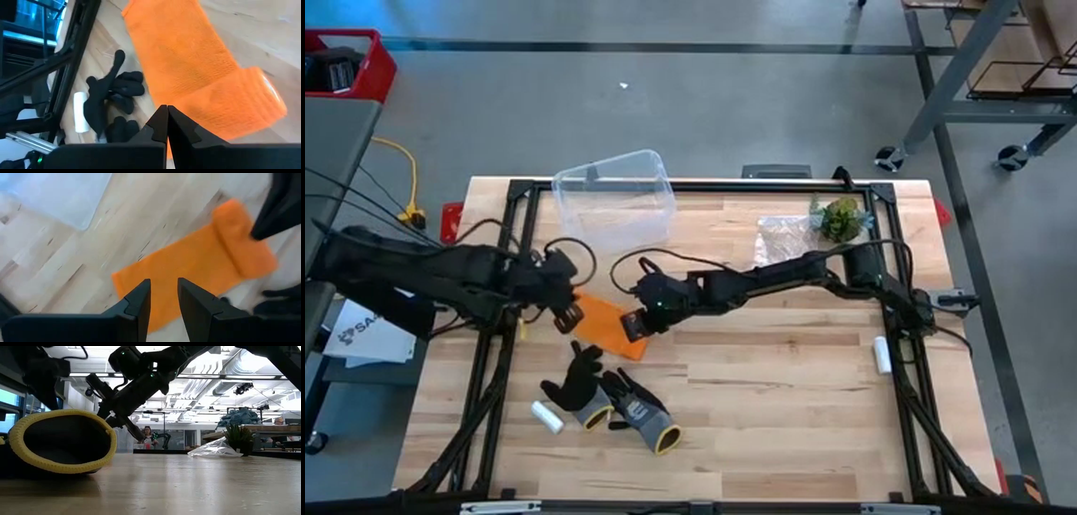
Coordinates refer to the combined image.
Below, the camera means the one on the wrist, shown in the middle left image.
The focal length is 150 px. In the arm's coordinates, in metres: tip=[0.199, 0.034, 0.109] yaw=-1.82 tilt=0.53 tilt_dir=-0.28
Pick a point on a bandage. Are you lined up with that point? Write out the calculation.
Bandage: pixel (178, 269)
Where the gripper would land: (157, 285)
Gap right in the image ≈ 0.034 m
Gap up in the image ≈ 0.025 m
Image right, in the arm's axes = (cos(yaw), sin(yaw)) = (cos(-1.82), sin(-1.82)) = (-0.247, -0.969)
Image up, in the arm's axes = (-sin(yaw), cos(yaw)) = (0.969, -0.247)
Move = gap right * image right + gap up * image up = 0.034 * (-0.247, -0.969) + 0.025 * (0.969, -0.247) = (0.016, -0.039) m
New position = tip + move = (0.199, 0.034) + (0.016, -0.039) = (0.215, -0.005) m
Distance to move = sqrt(0.016^2 + (-0.039)^2) = 0.042 m
Lined up (within 0.02 m)? 0.042 >= 0.02, so no
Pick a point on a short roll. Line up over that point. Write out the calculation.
Short roll: pixel (238, 236)
Where the gripper would land: (157, 285)
Gap right in the image ≈ 0.123 m
Gap up in the image ≈ 0.073 m
Image right, in the arm's axes = (cos(yaw), sin(yaw)) = (cos(-1.82), sin(-1.82)) = (-0.247, -0.969)
Image up, in the arm's axes = (-sin(yaw), cos(yaw)) = (0.969, -0.247)
Move = gap right * image right + gap up * image up = 0.123 * (-0.247, -0.969) + 0.073 * (0.969, -0.247) = (0.040, -0.137) m
New position = tip + move = (0.199, 0.034) + (0.040, -0.137) = (0.239, -0.103) m
Distance to move = sqrt(0.040^2 + (-0.137)^2) = 0.143 m
Lined up already (within 0.02 m)? 0.143 >= 0.02, so no
